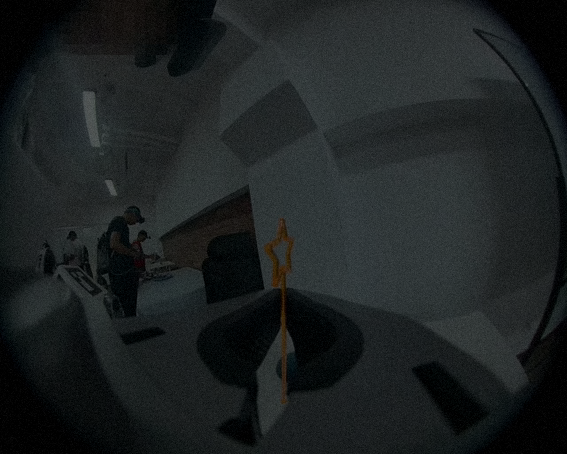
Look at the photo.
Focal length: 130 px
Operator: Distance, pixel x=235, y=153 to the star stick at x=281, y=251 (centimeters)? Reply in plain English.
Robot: Roughly 52.5 centimeters.
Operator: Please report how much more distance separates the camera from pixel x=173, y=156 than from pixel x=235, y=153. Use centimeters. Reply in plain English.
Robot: Depth difference is 132.4 centimeters.
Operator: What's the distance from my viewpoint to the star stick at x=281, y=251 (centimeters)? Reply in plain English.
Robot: 55.3 centimeters.
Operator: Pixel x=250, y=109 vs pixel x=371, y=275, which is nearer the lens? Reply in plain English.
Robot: The nearer one is pixel x=250, y=109.
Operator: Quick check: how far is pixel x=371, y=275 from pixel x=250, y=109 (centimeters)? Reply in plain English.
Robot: It comes to 84.8 centimeters.
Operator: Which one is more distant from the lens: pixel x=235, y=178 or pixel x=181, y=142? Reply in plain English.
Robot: That would be pixel x=181, y=142.
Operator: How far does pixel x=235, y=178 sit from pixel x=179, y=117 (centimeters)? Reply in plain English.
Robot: About 220.8 centimeters, straight-line.
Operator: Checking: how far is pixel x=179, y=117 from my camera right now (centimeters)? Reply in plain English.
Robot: It's 154.0 centimeters away.
